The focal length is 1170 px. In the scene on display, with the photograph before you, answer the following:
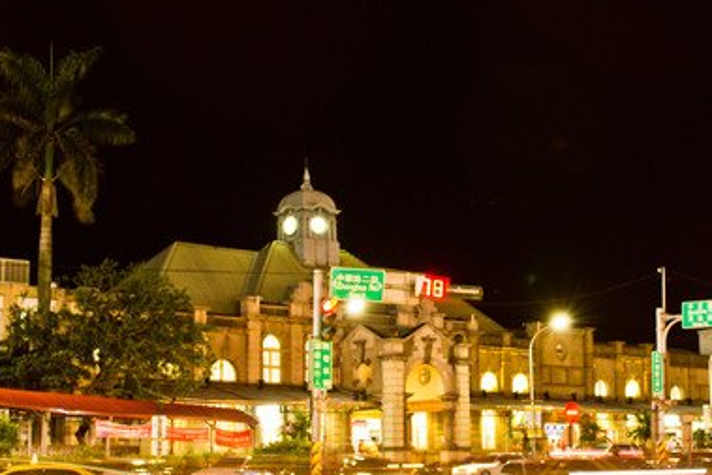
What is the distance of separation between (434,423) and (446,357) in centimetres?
359

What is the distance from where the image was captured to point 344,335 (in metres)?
61.7

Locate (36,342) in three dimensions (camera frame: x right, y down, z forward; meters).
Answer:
(-11.61, 3.86, 43.70)

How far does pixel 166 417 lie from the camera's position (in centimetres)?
4536

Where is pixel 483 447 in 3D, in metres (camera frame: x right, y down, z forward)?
(6.98, 11.52, 63.37)

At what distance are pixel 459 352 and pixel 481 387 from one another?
23.5ft

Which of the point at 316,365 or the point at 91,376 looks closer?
the point at 316,365

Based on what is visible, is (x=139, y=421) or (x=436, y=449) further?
(x=436, y=449)

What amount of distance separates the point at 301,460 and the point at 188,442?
29.4 feet

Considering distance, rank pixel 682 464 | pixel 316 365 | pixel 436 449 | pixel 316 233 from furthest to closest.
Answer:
pixel 316 233
pixel 436 449
pixel 682 464
pixel 316 365

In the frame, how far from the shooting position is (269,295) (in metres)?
64.3

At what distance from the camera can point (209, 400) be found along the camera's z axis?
51905mm

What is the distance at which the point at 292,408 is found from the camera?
55756 mm

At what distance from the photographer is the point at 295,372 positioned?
6071 centimetres

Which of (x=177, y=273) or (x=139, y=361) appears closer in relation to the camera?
(x=139, y=361)

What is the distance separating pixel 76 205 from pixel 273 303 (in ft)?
62.2

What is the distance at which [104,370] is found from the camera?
44.1m

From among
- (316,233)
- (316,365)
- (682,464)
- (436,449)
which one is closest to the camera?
(316,365)

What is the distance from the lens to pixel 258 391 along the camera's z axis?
56.3m

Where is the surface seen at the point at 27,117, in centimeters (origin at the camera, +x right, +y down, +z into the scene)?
(-1228, -448, 4535)

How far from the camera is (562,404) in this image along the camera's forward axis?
6534 cm

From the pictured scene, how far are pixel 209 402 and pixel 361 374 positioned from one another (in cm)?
1052

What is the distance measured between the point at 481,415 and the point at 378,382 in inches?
329
